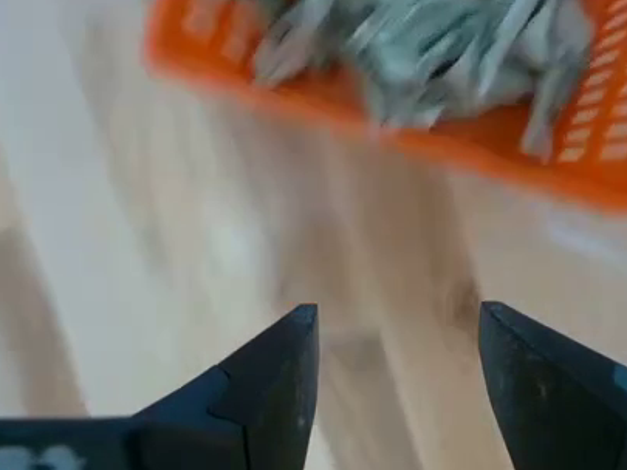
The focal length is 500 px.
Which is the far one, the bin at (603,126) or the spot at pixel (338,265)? the spot at pixel (338,265)
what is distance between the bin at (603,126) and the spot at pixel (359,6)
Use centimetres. 9.1 centimetres
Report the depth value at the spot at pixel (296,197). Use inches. 8.1 inches
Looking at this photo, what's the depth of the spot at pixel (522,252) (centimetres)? 19.4 centimetres
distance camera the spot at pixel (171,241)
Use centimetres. 21.4 centimetres
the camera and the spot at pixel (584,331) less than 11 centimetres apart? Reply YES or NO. NO
